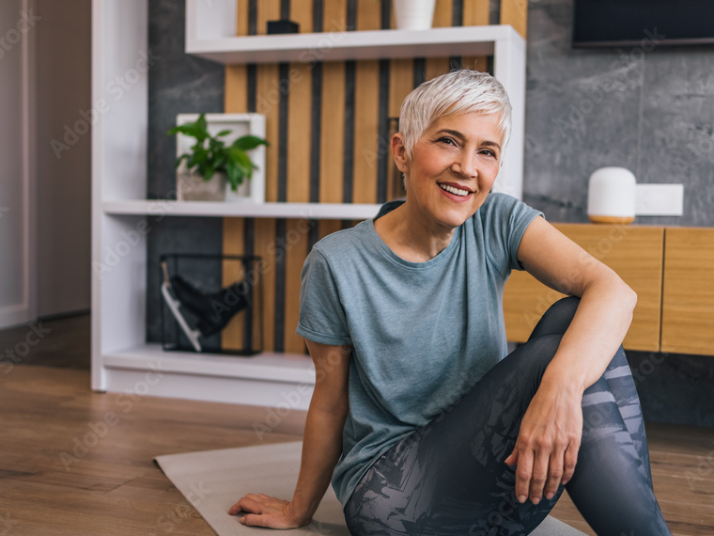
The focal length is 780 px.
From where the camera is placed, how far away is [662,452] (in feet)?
7.68

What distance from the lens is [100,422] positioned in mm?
2524

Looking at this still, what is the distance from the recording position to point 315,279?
1398 mm

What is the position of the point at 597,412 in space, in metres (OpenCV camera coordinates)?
(0.34, 0.20, 1.11)

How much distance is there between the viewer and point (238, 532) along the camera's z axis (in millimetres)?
1646

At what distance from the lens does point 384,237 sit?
143 centimetres

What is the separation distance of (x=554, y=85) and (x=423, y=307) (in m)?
1.61

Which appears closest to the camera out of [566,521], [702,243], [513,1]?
[566,521]

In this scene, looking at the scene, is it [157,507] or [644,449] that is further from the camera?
[157,507]

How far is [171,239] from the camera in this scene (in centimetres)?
324

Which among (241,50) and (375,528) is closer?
(375,528)

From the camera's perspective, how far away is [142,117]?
3.18 meters

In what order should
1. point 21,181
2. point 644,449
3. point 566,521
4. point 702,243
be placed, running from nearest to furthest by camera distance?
1. point 644,449
2. point 566,521
3. point 702,243
4. point 21,181

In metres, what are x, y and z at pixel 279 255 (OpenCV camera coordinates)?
(-0.31, -0.05, 3.09)

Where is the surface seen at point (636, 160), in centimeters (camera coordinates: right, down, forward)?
(95, -36, 265)

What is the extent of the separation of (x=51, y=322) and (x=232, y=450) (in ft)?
9.16

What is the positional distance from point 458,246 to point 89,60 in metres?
4.20

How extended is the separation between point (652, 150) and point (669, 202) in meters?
0.18

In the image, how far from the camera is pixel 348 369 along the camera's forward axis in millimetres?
1452

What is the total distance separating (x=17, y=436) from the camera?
2332 mm

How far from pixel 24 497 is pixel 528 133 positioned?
195 centimetres

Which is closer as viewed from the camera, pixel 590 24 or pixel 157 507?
pixel 157 507

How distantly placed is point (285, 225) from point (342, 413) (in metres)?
1.68
